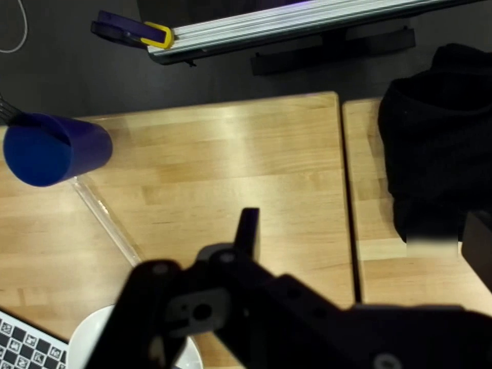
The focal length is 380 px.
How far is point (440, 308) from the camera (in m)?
0.099
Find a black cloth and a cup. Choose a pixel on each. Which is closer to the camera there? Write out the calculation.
Black cloth: at (457, 173), depth ≈ 40.8 cm
Cup: at (57, 146), depth ≈ 48.3 cm
Comparison: 40.8 < 48.3
Closer to the camera: black cloth
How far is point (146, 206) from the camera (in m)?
0.507
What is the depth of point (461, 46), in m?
0.426
